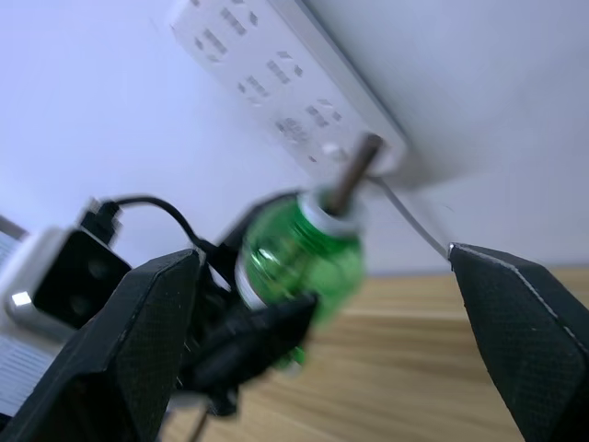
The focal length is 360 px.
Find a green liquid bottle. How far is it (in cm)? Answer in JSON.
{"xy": [299, 249], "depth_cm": 12.4}
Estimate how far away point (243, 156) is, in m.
0.390
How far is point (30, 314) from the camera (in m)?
0.136
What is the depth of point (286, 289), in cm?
12.4
